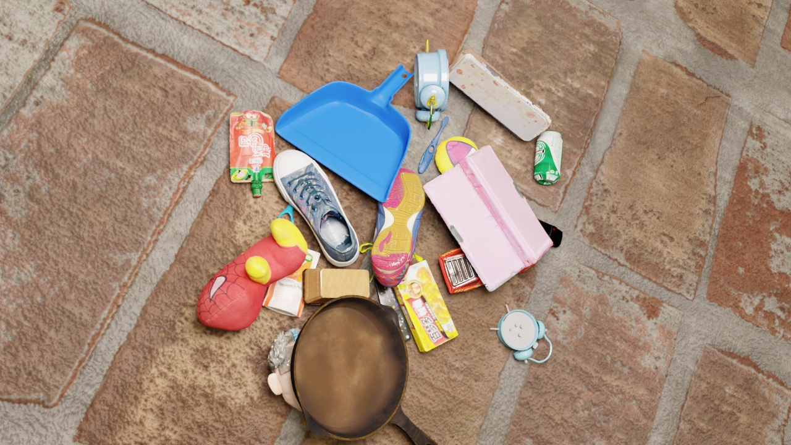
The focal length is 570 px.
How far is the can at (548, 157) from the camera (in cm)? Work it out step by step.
Edge pixels: (550, 130), (545, 185)
Real size across the view ~ 11.0 cm
Apparent size = sqrt((550 - 545)**2 + (185 - 130)**2) = 55 px
Distance = focal length * real size / apparent size = 570 * 11.0 / 55 = 114.0 cm
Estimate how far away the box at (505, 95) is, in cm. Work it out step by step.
Edge pixels: (455, 59), (543, 132)
Real size across the view ~ 22.6 cm
Apparent size = sqrt((543 - 455)**2 + (132 - 59)**2) = 114 px
Distance = focal length * real size / apparent size = 570 * 22.6 / 114 = 113.0 cm
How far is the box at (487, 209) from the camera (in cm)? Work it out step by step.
Edge pixels: (459, 161), (526, 267)
Real size across the view ~ 23.0 cm
Apparent size = sqrt((526 - 459)**2 + (267 - 161)**2) = 125 px
Distance = focal length * real size / apparent size = 570 * 23.0 / 125 = 104.9 cm
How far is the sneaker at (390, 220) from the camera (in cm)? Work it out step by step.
Edge pixels: (417, 174), (377, 280)
Real size across the view ~ 20.6 cm
Apparent size = sqrt((417 - 377)**2 + (280 - 174)**2) = 113 px
Distance = focal length * real size / apparent size = 570 * 20.6 / 113 = 103.9 cm
